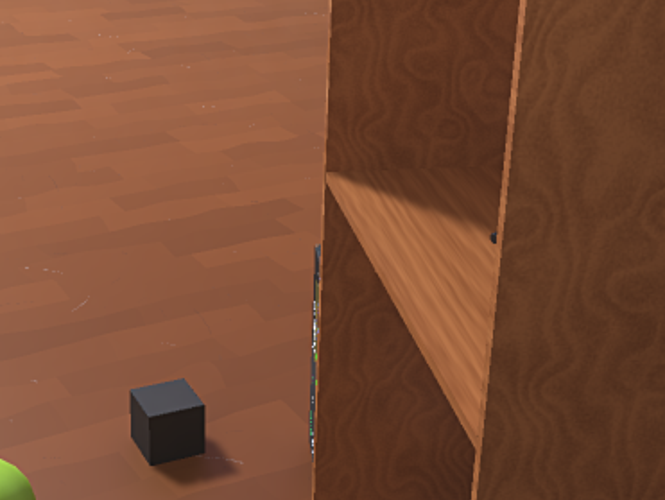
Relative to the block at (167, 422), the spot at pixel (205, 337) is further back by 7.7 in.
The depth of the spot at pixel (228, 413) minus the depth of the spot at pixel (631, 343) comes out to 21.9 in.
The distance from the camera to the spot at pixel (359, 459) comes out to 34.2 in.
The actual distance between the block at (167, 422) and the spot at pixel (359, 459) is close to 7.1 in.
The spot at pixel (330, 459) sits 34.0 in from the camera.
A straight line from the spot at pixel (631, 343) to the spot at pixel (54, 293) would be 32.7 in long.
